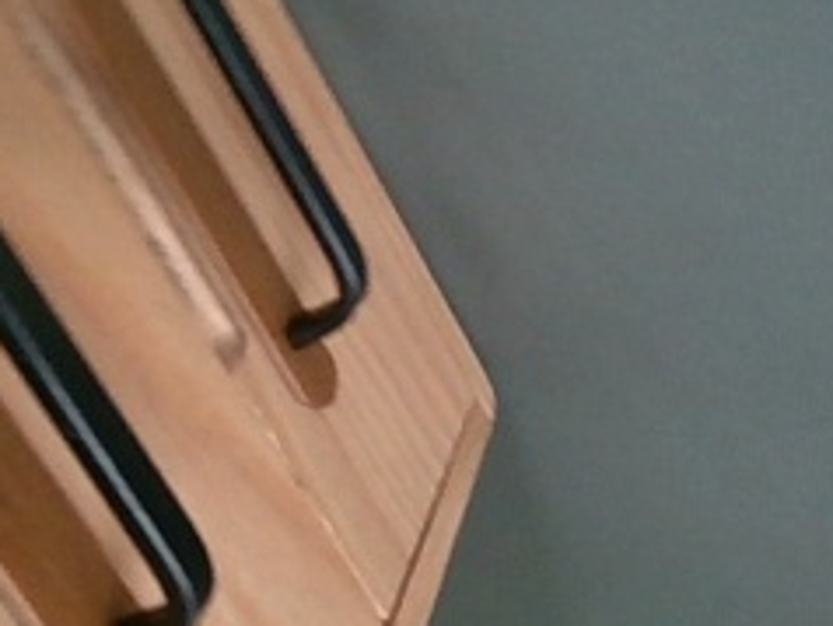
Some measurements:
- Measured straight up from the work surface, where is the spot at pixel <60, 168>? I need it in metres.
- 0.190 metres
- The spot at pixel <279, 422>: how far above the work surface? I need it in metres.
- 0.164 metres
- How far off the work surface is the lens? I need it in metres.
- 0.477 metres
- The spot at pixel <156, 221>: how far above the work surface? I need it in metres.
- 0.163 metres
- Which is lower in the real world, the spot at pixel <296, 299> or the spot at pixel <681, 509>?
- the spot at pixel <681, 509>
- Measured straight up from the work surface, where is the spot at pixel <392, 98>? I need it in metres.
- 0.000 metres
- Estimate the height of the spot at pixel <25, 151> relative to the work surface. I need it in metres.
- 0.198 metres
